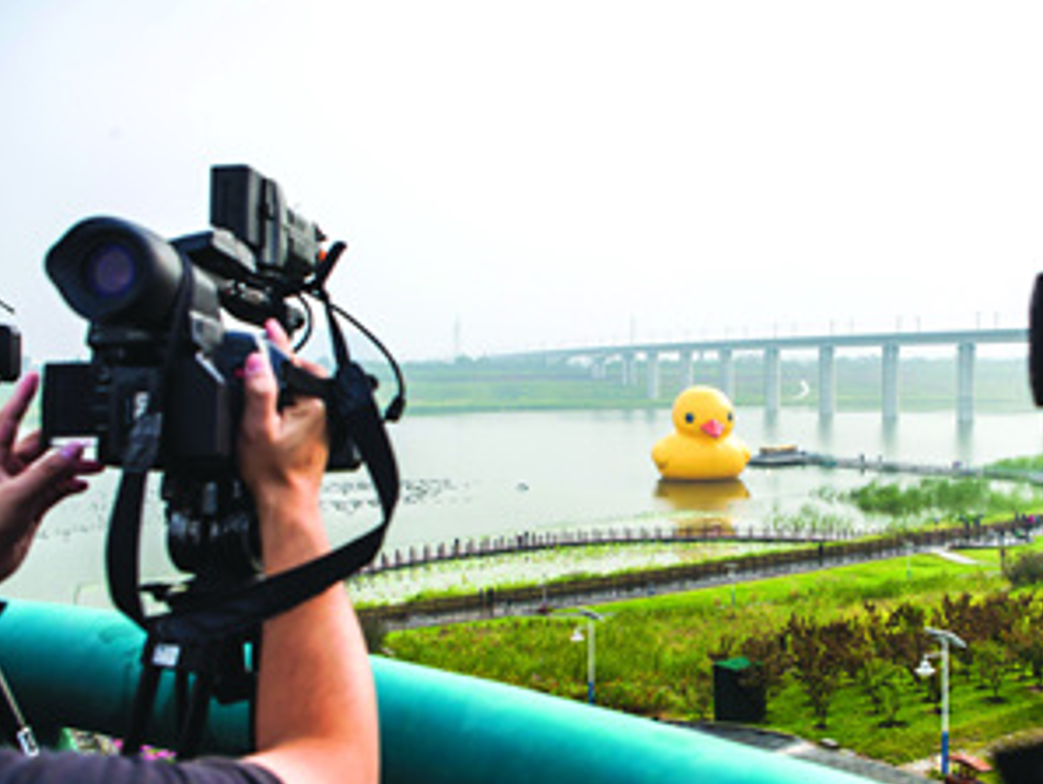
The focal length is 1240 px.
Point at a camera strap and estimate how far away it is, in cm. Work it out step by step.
Pixel: (253, 603)
Opposite edges: (127, 750), (365, 376)
Span in pixels = sqrt((365 - 127)^2 + (750 - 376)^2) = 443 px
Physical span: about 28.5 cm
Distance from the camera = focal length * physical span / span in pixels = 1240 * 28.5 / 443 = 79.8 cm
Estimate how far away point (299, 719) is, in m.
0.722
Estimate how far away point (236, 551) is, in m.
0.861
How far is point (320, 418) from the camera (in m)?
0.829
